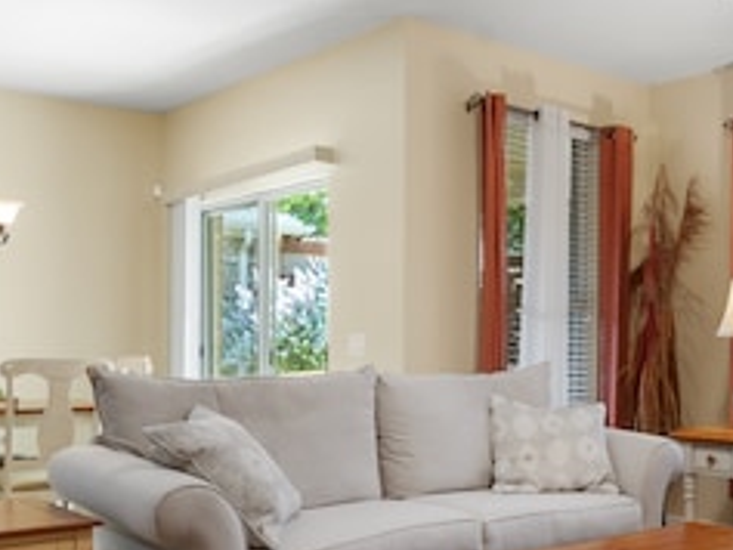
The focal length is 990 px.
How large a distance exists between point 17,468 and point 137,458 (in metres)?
1.80

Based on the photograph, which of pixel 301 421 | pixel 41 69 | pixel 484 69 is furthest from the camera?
pixel 41 69

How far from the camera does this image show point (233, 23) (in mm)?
5264

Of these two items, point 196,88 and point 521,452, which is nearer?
point 521,452

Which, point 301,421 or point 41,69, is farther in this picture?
point 41,69

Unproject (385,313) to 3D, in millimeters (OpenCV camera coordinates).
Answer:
(114, 202, 5068)

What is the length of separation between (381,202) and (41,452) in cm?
195

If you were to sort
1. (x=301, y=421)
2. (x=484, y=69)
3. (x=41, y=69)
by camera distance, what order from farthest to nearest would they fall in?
(x=41, y=69) → (x=484, y=69) → (x=301, y=421)

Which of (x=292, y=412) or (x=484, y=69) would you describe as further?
(x=484, y=69)

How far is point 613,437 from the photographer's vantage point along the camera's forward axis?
157 inches

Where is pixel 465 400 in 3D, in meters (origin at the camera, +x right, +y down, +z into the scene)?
(0.42, 0.52, 4.12)

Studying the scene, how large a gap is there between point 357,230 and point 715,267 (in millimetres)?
2014

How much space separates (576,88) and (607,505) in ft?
8.99

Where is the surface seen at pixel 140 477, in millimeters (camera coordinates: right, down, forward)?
(-633, 601, 3059)

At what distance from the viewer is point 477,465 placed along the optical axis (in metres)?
4.00

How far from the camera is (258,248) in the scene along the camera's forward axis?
6.65 m

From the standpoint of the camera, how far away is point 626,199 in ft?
18.0

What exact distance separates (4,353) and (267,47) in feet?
8.81

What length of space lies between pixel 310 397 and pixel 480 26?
2247mm

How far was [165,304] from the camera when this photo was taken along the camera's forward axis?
7.28 meters

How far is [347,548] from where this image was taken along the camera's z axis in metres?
3.03

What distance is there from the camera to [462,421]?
4046 mm

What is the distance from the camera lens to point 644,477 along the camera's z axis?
382 cm
